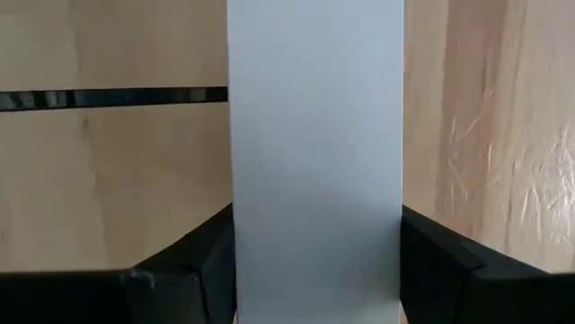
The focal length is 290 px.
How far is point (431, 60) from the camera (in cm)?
14.2
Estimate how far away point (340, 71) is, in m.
0.079
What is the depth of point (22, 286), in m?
0.034
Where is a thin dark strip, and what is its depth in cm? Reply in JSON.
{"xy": [52, 99], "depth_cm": 13.3}
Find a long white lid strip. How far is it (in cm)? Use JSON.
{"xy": [316, 49], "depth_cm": 7.8}
